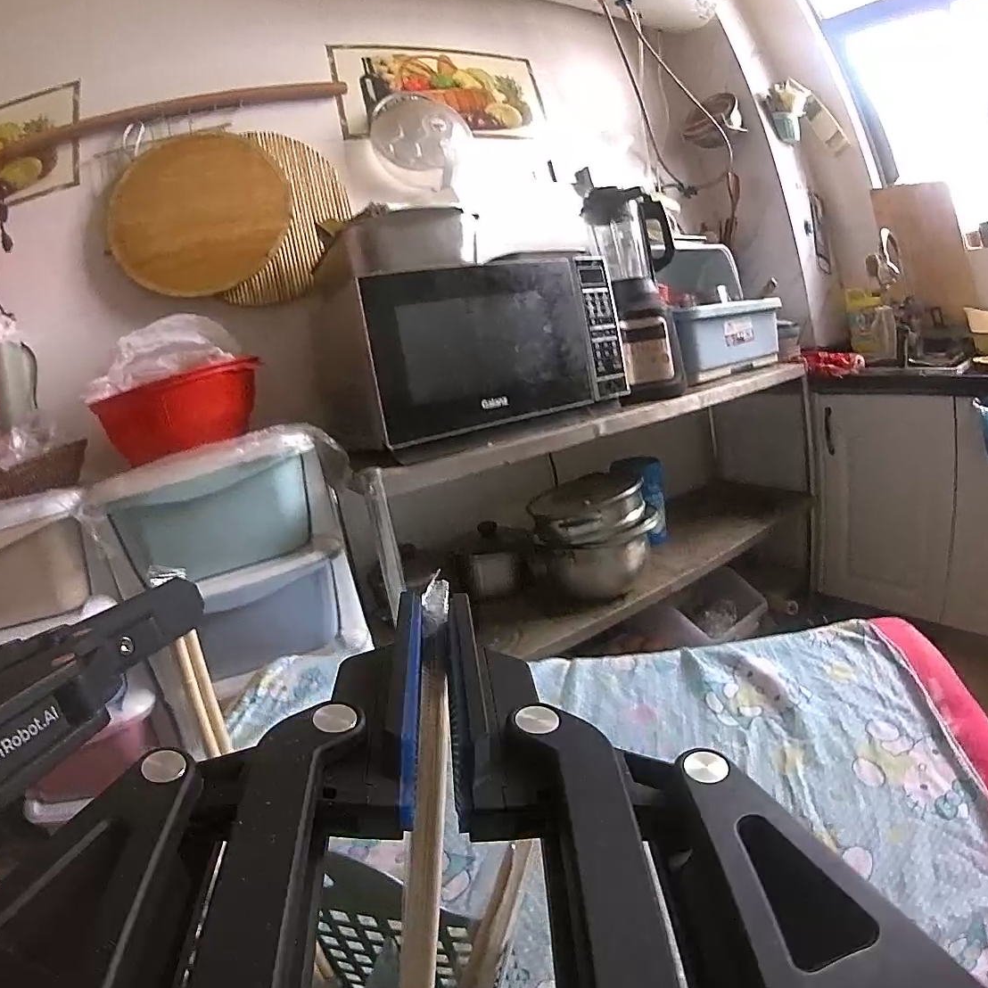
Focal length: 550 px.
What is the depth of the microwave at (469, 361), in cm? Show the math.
True size: about 25.5 cm
Edge pixels: (454, 265), (480, 430)
Size in pixels = sqrt((480 - 454)^2 + (430 - 265)^2) = 167 px
Distance = focal length * true size / size in pixels = 550 * 25.5 / 167 = 84.0 cm
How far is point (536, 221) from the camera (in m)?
1.240
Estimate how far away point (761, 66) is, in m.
1.206
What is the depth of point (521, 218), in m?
1.221
